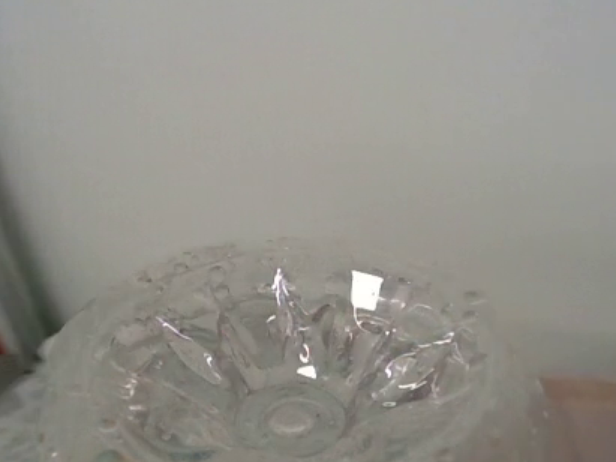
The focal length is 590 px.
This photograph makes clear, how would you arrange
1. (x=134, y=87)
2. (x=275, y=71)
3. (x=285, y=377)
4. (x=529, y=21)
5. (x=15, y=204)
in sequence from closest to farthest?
(x=285, y=377), (x=529, y=21), (x=275, y=71), (x=134, y=87), (x=15, y=204)

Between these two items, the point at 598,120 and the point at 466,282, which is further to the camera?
the point at 466,282

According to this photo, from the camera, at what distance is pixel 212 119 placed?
60.7 centimetres

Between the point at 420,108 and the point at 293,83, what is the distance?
0.390ft

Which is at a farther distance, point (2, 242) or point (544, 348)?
point (2, 242)

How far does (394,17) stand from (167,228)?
0.386 metres

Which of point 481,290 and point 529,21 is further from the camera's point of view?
point 481,290

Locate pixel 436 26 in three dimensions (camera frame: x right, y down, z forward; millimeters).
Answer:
(97, -154, 462)

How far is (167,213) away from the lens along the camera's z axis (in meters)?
0.712

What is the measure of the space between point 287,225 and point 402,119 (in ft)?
0.598

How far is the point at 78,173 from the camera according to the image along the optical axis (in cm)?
75.1

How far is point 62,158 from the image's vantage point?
0.753m

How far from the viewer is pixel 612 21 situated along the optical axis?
16.09 inches

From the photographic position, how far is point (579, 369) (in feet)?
1.828

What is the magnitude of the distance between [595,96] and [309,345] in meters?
0.406

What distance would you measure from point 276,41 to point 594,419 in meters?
0.387

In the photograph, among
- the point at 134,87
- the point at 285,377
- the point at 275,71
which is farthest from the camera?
the point at 134,87

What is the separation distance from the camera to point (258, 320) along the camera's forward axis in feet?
0.349

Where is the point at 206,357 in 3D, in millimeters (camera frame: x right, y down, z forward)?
(-18, 22, 100)

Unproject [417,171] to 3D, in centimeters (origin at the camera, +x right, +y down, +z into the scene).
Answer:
(9.6, -5.1, 53.1)

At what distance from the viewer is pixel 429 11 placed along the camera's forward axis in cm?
45.9

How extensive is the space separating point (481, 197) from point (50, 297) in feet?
2.420

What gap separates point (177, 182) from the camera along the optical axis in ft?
2.220
